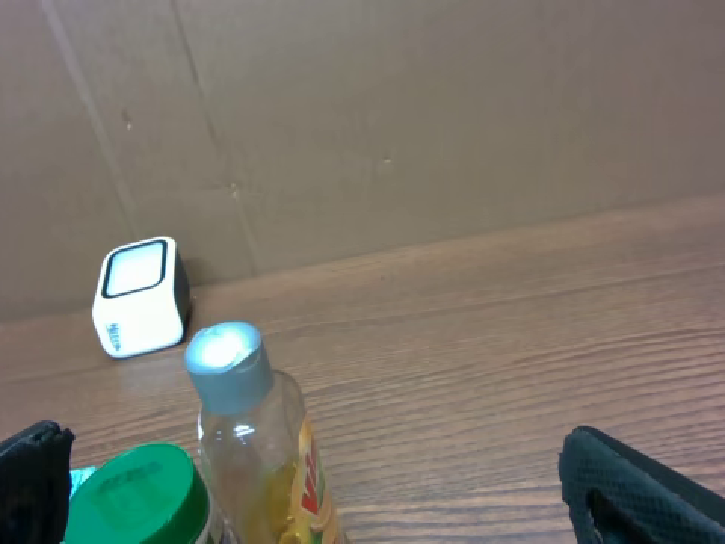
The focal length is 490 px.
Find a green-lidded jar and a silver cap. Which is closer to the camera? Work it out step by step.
Green-lidded jar: pixel (142, 503), depth ≈ 23.3 cm
Silver cap: pixel (227, 360), depth ≈ 18.3 cm
Compare the depths: 18.3 < 23.3
Answer: silver cap
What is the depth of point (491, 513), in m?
0.278
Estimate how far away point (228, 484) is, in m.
0.196
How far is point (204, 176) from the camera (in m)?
0.609
